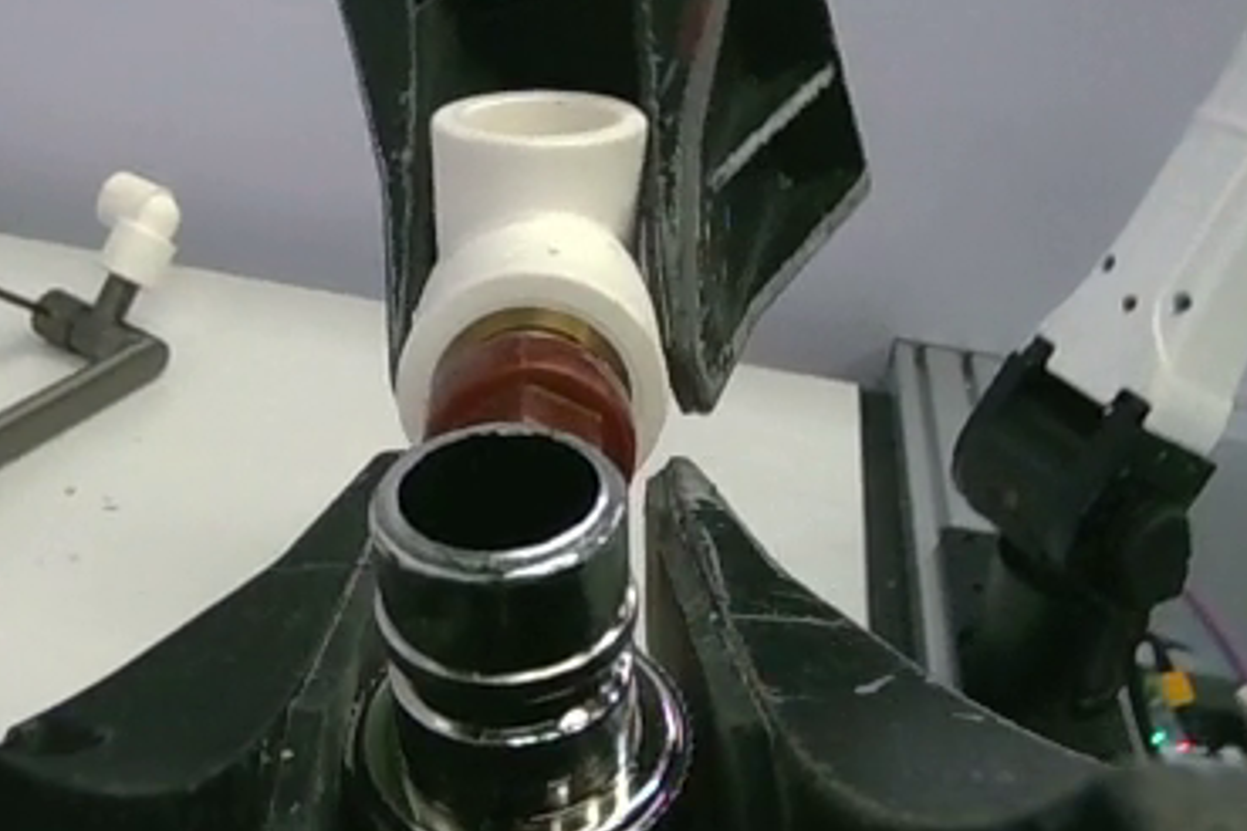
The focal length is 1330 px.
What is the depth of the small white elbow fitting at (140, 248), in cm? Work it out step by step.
Real size ≈ 6.4 cm
Edges: (140, 177), (140, 288)
Apparent size = 288 - 177 = 111 px
Distance from the camera = focal length * real size / apparent size = 1330 * 6.4 / 111 = 76.7 cm
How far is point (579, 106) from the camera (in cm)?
20.8
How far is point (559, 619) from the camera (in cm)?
8.7
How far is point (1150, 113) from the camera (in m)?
0.764
